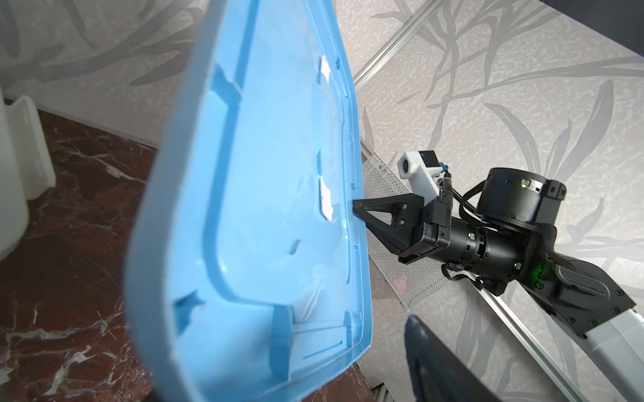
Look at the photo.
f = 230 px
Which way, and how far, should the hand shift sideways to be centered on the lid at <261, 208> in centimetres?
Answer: 2.1 to the left
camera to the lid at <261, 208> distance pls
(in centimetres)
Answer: 8.2
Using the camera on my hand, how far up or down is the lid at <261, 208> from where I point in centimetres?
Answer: 4.8 up
